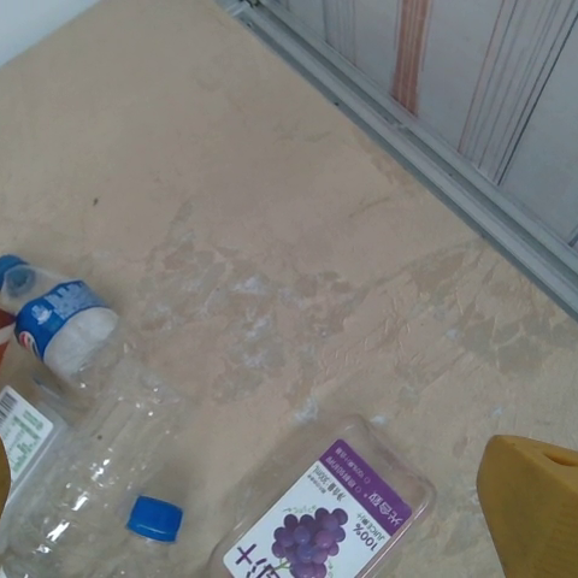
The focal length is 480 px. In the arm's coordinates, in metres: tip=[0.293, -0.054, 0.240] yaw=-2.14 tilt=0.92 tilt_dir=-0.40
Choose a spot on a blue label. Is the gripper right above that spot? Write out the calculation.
Blue label: pixel (42, 316)
Where the gripper would land: (319, 488)
Offset right in the image ≈ -0.187 m
Offset up in the image ≈ 0.112 m
Image right, in the arm's axes = (cos(yaw), sin(yaw)) = (cos(-2.14), sin(-2.14)) = (-0.539, -0.842)
Image up, in the arm's axes = (-sin(yaw), cos(yaw)) = (0.842, -0.539)
Move = offset right * image right + offset up * image up = -0.187 * (-0.539, -0.842) + 0.112 * (0.842, -0.539) = (0.195, 0.097) m
Goal = tip + move = (0.293, -0.054) + (0.195, 0.097) = (0.488, 0.043) m
Distance to move = sqrt(0.195^2 + 0.097^2) = 0.218 m
Lined up (within 0.02 m)? 0.218 >= 0.02, so no
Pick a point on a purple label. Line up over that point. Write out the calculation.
Purple label: pixel (358, 478)
Where the gripper would land: (319, 488)
Offset right in the image ≈ 0.021 m
Offset up in the image ≈ 0.005 m
Image right, in the arm's axes = (cos(yaw), sin(yaw)) = (cos(-2.14), sin(-2.14)) = (-0.539, -0.842)
Image up, in the arm's axes = (-sin(yaw), cos(yaw)) = (0.842, -0.539)
Move = offset right * image right + offset up * image up = 0.021 * (-0.539, -0.842) + 0.005 * (0.842, -0.539) = (-0.007, -0.020) m
Goal = tip + move = (0.293, -0.054) + (-0.007, -0.020) = (0.286, -0.074) m
Distance to move = sqrt((-0.007)^2 + (-0.020)^2) = 0.021 m
Lined up before the move (within 0.02 m)? 0.021 >= 0.02, so no
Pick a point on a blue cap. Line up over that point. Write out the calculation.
Blue cap: pixel (154, 518)
Where the gripper would land: (319, 488)
Offset right in the image ≈ -0.096 m
Offset up in the image ≈ -0.016 m
Image right, in the arm's axes = (cos(yaw), sin(yaw)) = (cos(-2.14), sin(-2.14)) = (-0.539, -0.842)
Image up, in the arm's axes = (-sin(yaw), cos(yaw)) = (0.842, -0.539)
Move = offset right * image right + offset up * image up = -0.096 * (-0.539, -0.842) + (-0.016) * (0.842, -0.539) = (0.038, 0.089) m
Goal = tip + move = (0.293, -0.054) + (0.038, 0.089) = (0.331, 0.035) m
Distance to move = sqrt(0.038^2 + 0.089^2) = 0.097 m
Lined up before the move (within 0.02 m)? 0.097 >= 0.02, so no
